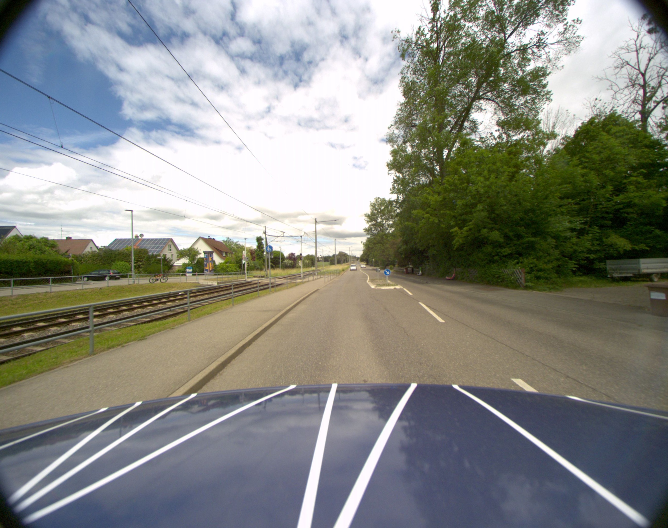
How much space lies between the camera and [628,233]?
1583 cm

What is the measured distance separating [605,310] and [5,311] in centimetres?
2564

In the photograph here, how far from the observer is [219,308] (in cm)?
952

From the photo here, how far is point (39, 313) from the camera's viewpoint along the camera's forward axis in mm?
11439

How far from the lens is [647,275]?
1448 centimetres

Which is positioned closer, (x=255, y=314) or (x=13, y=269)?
(x=255, y=314)

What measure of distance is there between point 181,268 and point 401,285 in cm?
3528

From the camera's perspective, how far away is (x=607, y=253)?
16.1 metres

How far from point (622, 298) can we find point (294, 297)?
14.5m

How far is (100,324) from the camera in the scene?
942 centimetres

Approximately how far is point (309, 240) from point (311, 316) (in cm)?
3133

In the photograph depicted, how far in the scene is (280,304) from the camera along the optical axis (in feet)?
31.1

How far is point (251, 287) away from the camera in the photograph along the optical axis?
22.0 m

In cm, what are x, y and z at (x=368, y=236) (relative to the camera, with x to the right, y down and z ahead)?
(825, -743, 5793)

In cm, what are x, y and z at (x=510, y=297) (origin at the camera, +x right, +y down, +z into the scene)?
(840, 148, 1127)

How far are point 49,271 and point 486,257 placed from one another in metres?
35.4

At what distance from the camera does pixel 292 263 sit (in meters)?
77.7

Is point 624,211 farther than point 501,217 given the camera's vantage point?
Yes

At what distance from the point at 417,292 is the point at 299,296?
21.1 ft

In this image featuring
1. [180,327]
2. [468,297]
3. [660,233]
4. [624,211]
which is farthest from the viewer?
[624,211]

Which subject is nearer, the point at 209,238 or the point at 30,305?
the point at 30,305

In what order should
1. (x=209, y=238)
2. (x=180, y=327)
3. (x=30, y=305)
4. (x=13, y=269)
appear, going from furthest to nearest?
(x=209, y=238), (x=13, y=269), (x=30, y=305), (x=180, y=327)

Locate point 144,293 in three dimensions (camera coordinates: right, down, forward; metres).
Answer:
(-14.66, 2.03, 18.01)
